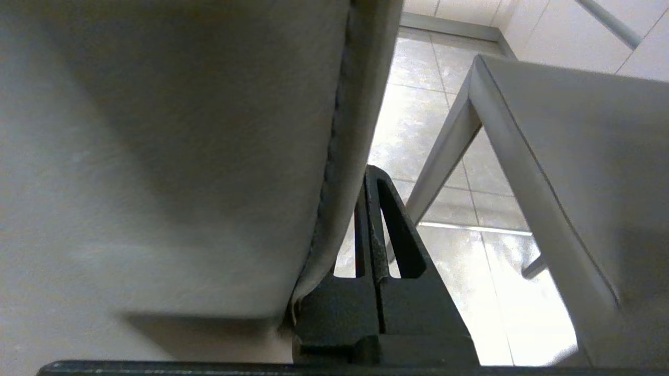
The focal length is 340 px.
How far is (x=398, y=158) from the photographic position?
1.135 metres

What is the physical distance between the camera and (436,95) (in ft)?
4.635

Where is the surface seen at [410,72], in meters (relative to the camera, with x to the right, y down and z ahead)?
(0.333, -0.519, 1.514)

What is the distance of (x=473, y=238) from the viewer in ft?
3.139

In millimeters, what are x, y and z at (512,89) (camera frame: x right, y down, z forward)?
(208, -116, 395)

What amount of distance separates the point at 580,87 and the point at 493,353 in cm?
60.5

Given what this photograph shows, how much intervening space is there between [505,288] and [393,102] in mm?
799

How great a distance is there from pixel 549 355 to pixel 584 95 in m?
0.646

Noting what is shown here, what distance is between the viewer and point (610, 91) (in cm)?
40.3

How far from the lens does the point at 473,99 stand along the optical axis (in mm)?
429

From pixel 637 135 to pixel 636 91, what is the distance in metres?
0.103

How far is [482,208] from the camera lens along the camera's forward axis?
1.031 m

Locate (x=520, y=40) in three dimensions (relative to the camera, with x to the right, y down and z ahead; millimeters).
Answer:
(942, -754, 1709)

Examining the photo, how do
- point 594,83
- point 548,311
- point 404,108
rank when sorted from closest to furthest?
point 594,83
point 548,311
point 404,108

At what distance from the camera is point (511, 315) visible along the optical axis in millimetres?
817

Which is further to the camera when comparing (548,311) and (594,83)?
(548,311)

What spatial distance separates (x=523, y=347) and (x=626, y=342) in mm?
659

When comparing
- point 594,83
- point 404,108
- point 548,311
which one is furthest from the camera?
point 404,108

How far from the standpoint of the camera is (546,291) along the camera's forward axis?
2.858 feet

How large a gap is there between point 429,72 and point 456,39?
1.373ft

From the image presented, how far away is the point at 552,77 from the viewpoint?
0.421 m

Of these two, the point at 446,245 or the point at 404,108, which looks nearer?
the point at 446,245
